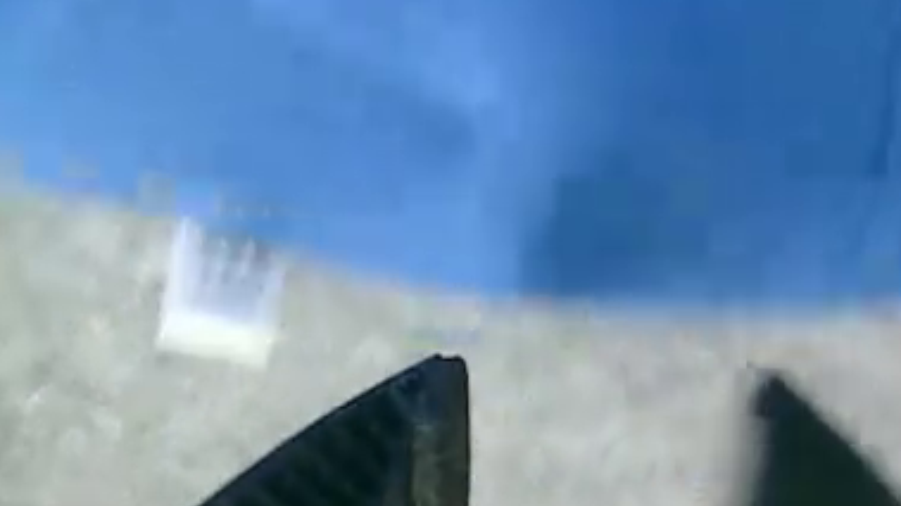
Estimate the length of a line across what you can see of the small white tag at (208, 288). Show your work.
Real span: about 1.8 cm
Edge pixels: (166, 280), (278, 301)
Span in pixels = sqrt((278 - 166)^2 + (301 - 280)^2) = 114 px
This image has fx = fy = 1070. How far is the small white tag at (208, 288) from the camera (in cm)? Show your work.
Distance from the camera = focal length * real span / span in pixels = 1070 * 1.8 / 114 = 16.9 cm
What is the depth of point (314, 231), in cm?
15.4
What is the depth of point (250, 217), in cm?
15.3
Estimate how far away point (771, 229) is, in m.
0.141
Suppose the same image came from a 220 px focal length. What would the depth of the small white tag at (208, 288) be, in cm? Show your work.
Distance from the camera = focal length * real span / span in pixels = 220 * 1.8 / 114 = 3.5 cm
